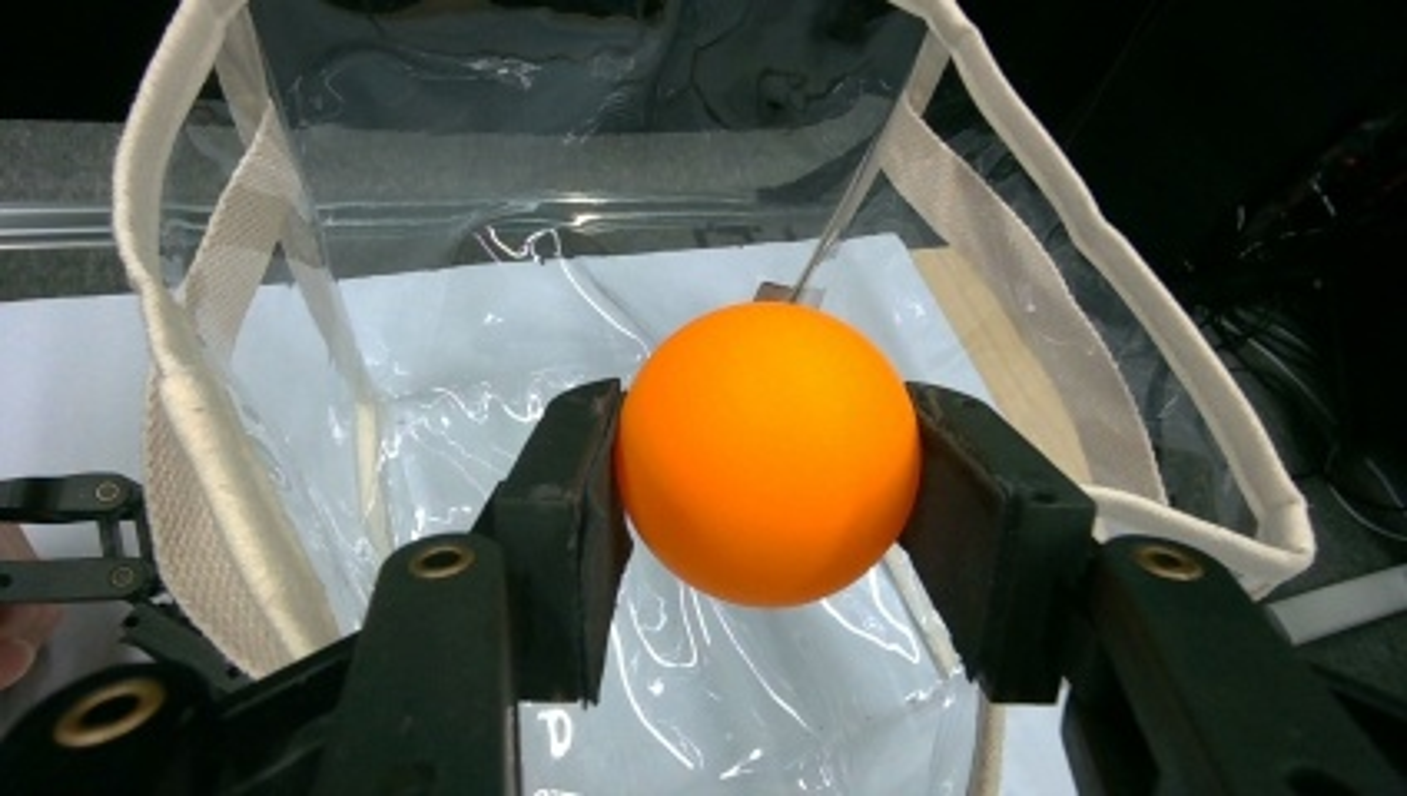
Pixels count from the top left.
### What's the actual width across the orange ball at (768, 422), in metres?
roughly 0.038m

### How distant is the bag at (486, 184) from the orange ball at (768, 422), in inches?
roughly 9.8in

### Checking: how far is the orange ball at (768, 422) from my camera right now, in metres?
roughly 0.085m

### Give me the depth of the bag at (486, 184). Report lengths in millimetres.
roughly 295mm

